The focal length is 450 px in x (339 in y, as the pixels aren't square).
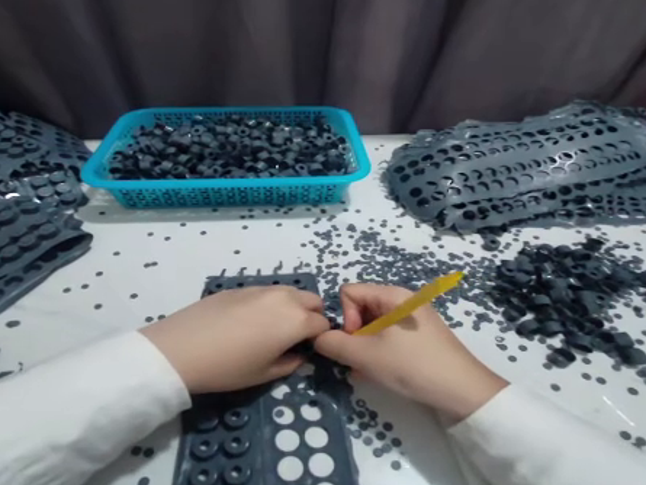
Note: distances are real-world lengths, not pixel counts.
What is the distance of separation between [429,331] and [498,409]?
0.057 m

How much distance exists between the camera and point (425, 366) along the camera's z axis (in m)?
0.266

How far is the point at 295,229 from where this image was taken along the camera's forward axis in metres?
0.451

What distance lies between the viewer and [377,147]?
1.920 feet

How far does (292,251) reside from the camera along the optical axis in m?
0.425

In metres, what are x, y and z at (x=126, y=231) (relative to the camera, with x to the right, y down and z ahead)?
(-0.192, -0.016, 0.441)

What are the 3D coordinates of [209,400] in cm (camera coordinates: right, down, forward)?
(-7.2, 12.9, 31.2)

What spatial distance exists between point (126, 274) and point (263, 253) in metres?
0.119

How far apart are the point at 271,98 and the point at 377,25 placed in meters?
0.168

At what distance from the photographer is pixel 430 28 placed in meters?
0.471

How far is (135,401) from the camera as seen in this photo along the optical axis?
223 mm

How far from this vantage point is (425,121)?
0.615 metres

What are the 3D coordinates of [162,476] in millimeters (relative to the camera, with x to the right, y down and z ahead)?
(-91, 169, 286)

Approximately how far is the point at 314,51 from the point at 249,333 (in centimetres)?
40.7

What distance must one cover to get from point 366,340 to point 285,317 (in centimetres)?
5.2

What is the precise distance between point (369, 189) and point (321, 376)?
10.47 inches

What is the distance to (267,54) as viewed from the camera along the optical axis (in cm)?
47.7

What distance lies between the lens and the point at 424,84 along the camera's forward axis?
0.551 meters
